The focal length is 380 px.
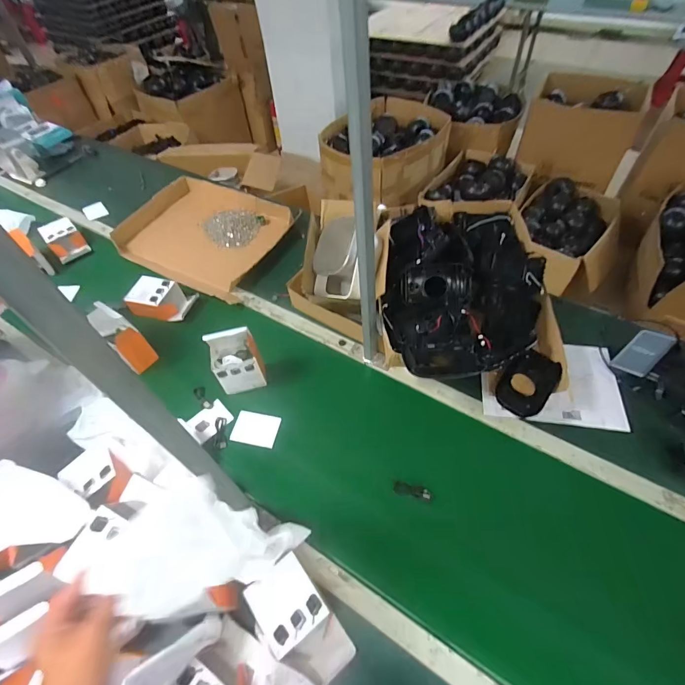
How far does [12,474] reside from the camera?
0.615 metres

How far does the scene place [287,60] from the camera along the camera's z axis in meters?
2.391

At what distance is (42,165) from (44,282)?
1.748 meters

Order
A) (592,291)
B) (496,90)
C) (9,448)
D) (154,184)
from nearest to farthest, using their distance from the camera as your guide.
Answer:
(9,448) < (154,184) < (592,291) < (496,90)

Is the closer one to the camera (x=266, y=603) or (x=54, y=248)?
(x=266, y=603)

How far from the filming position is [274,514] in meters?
0.760

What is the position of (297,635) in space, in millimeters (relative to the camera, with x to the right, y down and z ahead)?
(-67, 440, 574)

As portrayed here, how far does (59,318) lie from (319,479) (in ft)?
2.016

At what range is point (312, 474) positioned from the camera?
2.640 feet

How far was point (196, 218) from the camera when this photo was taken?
4.214 feet

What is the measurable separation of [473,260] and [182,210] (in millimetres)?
978

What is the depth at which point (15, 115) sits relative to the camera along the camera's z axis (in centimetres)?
153.5

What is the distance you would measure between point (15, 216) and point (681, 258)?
7.979ft

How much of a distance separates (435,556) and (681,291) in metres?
1.357

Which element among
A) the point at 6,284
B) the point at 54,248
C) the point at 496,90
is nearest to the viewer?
the point at 6,284

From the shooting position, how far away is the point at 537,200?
1.857 metres

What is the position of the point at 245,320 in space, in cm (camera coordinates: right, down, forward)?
(-26.3, -6.0, 104.0)

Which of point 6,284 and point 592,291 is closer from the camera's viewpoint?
point 6,284

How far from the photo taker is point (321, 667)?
0.594 metres

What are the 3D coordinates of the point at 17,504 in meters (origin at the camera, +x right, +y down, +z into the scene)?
(-0.533, 0.266, 0.629)

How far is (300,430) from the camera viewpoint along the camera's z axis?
852 mm

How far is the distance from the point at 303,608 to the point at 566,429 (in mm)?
628

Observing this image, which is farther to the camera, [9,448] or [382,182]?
[382,182]
